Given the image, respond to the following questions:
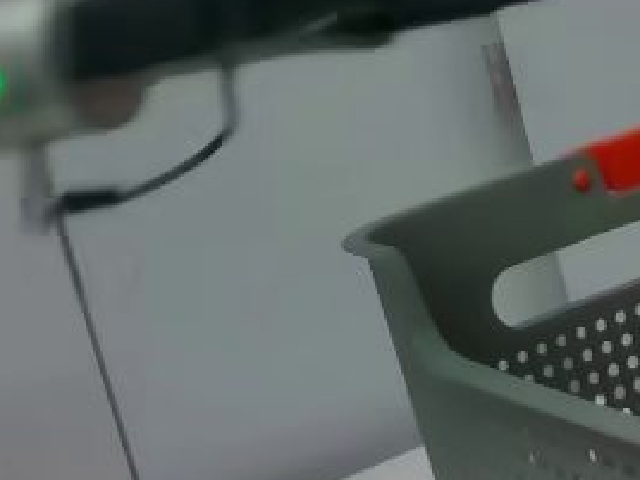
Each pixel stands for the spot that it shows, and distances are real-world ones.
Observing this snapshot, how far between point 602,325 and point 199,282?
320 mm

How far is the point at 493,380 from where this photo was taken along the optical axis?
46.4cm

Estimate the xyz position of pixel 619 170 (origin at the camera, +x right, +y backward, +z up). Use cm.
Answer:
(13.1, -63.4, 3.0)

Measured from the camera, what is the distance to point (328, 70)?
2.956 feet

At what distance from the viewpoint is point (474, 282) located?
61.1 cm

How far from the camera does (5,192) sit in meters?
0.842

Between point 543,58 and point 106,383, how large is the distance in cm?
33.0

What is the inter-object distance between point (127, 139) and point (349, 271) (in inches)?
6.53

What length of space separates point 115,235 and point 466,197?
32.0 cm

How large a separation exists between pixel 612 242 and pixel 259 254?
22.2 cm

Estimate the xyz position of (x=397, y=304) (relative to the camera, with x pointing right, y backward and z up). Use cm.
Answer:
(2.8, -52.0, -2.3)

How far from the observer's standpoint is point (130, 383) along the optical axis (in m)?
0.878

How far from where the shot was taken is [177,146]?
0.874 meters

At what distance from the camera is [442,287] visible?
0.604 m

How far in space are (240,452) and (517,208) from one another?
1.141 ft

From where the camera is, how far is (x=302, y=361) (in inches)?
35.96

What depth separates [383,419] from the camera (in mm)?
934

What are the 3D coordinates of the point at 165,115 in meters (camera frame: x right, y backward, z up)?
(-0.093, -0.870, 0.075)
